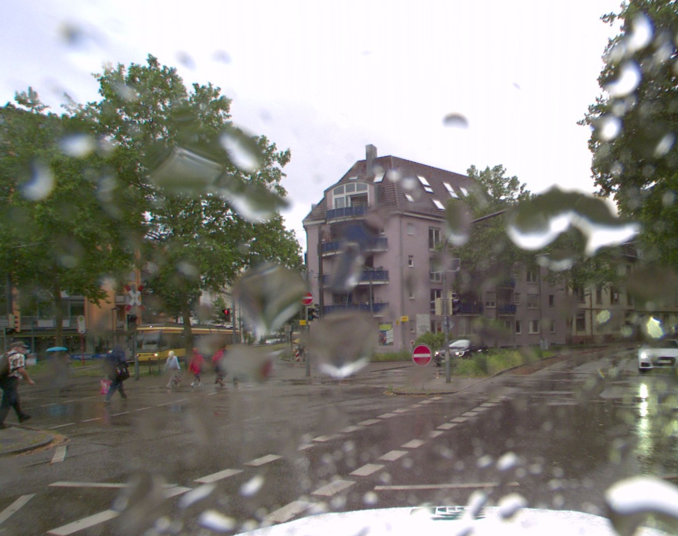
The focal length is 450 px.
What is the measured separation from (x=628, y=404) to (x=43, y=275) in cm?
4016

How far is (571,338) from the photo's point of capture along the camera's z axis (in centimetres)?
4348

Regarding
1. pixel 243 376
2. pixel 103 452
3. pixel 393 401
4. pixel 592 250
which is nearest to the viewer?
pixel 103 452

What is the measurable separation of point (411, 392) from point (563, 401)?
4217 mm

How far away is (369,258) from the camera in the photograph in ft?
137

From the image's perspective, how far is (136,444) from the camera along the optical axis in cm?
770

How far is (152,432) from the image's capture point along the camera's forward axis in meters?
8.64

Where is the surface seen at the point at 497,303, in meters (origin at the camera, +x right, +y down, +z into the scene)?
(13.68, 2.84, 37.23)

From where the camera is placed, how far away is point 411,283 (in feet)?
128

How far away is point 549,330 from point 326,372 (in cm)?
3582

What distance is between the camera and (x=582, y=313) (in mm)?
50082

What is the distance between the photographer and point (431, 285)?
39.8 m

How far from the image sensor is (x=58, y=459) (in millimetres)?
6809

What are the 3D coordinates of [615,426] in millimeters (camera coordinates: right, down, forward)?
(4532, 2533, 6457)

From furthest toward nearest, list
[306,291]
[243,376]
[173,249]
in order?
[173,249] → [243,376] → [306,291]

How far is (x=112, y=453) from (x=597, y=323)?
2238 inches

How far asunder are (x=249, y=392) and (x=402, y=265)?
1025 inches

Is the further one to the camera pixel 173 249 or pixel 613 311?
pixel 613 311

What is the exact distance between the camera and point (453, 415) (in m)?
12.0

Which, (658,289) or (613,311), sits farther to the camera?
(658,289)

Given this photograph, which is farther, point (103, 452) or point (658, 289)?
point (658, 289)

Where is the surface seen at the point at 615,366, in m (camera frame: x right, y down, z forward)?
(12.43, 4.23, 18.02)

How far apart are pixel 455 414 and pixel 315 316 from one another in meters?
9.62
